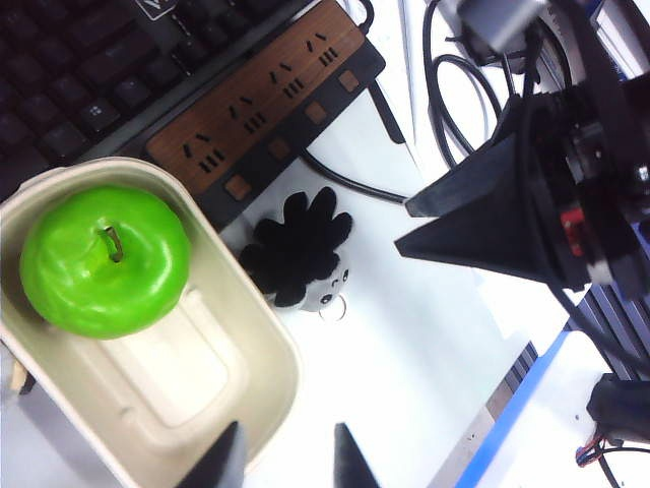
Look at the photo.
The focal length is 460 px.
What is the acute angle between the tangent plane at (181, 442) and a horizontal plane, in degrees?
16
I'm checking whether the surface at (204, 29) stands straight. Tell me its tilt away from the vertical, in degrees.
85
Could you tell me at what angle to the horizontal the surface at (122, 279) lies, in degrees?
7
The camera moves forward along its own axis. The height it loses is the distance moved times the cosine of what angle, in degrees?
31
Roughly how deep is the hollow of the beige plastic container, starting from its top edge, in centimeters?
4.9
